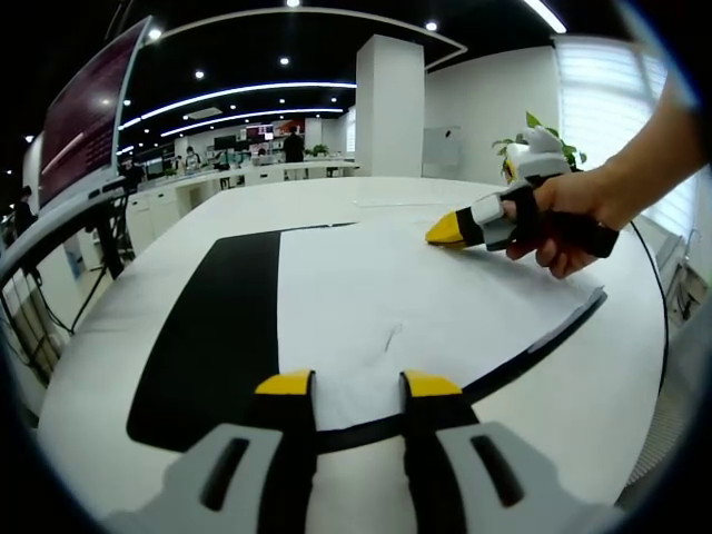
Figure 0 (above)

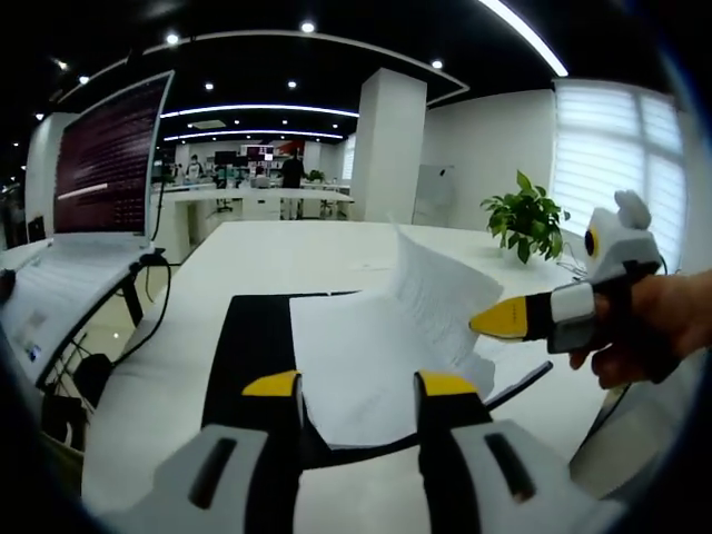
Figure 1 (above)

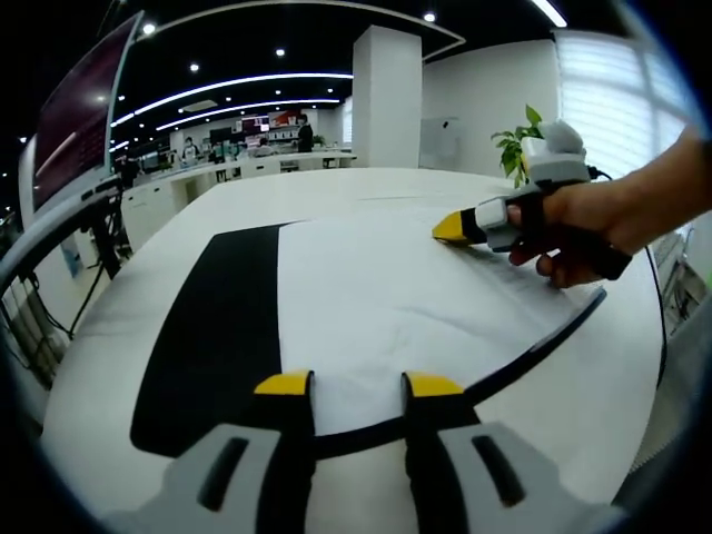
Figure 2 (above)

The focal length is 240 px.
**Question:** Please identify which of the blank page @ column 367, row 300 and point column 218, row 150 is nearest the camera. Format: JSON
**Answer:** {"answer": "blank page @ column 367, row 300"}

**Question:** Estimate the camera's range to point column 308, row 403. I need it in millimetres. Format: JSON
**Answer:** {"answer_mm": 90}

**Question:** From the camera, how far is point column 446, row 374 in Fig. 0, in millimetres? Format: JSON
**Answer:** {"answer_mm": 117}

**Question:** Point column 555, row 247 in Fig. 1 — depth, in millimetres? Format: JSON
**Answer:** {"answer_mm": 727}

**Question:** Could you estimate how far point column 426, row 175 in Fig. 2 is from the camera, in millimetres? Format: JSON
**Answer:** {"answer_mm": 902}

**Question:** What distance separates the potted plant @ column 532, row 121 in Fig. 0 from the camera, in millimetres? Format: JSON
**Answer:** {"answer_mm": 612}

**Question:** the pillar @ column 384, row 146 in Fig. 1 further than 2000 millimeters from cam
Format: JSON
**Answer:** {"answer": true}

